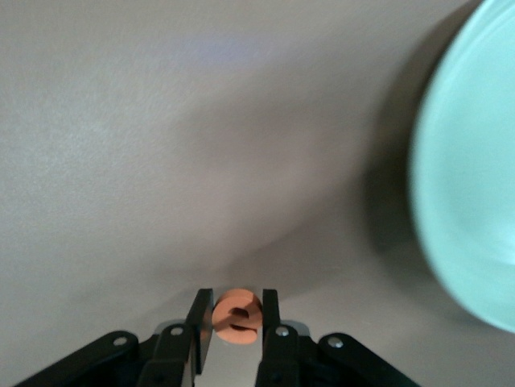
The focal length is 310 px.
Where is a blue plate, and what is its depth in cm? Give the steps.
Location: (462, 168)
Endpoints: (462, 29), (462, 305)
Apparent size = 305 - 29 = 276 px
Actual size ≈ 13.1 cm
Depth = focal length · actual size / apparent size = 310 · 13.1 / 276 = 14.7 cm
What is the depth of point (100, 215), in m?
0.164
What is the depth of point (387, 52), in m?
0.151
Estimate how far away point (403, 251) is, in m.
0.177
